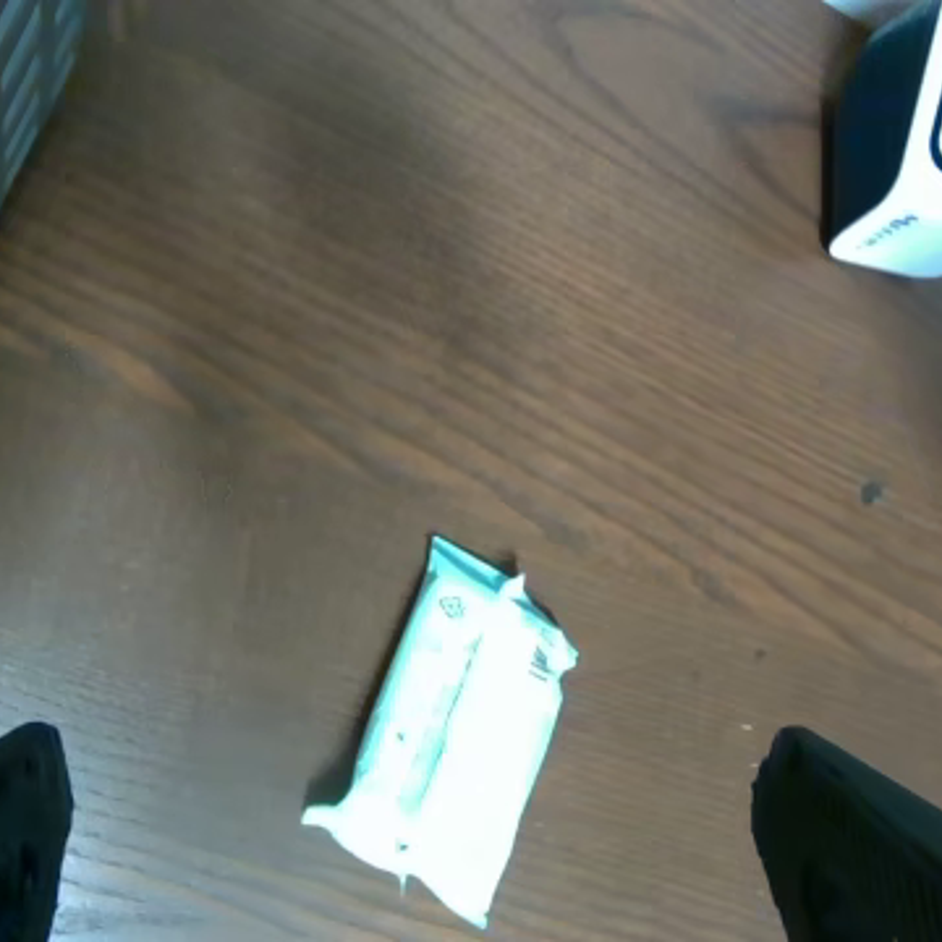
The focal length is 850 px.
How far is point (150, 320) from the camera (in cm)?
34.0
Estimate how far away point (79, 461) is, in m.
0.325
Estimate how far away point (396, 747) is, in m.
0.325
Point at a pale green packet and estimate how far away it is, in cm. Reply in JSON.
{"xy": [427, 815], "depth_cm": 32.5}
